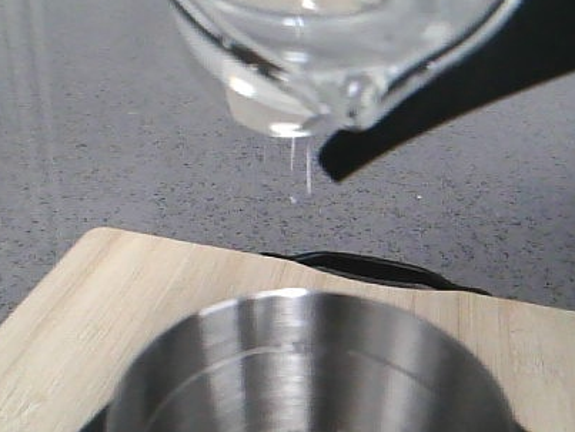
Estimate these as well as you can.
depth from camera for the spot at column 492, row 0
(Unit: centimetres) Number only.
8
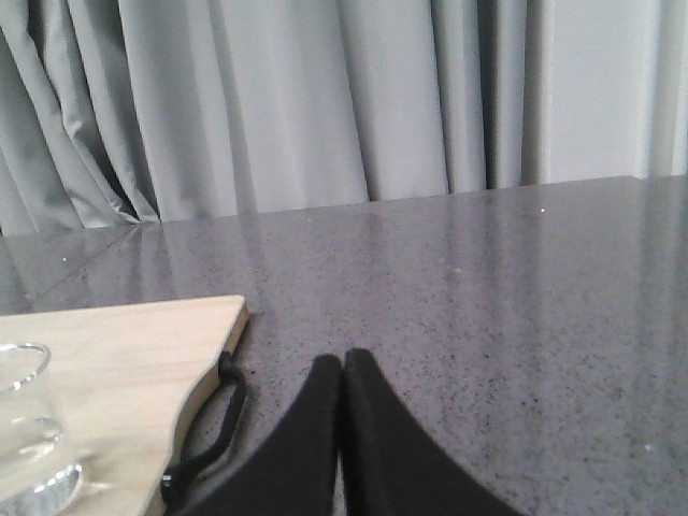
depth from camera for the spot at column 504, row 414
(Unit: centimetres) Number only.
27
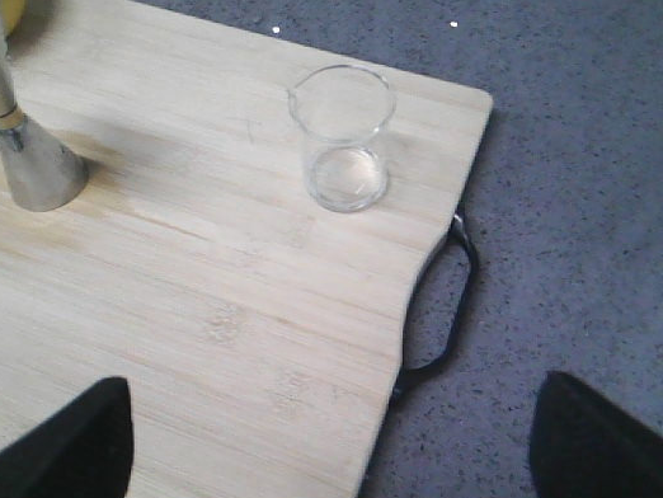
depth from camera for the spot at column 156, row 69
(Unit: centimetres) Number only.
38
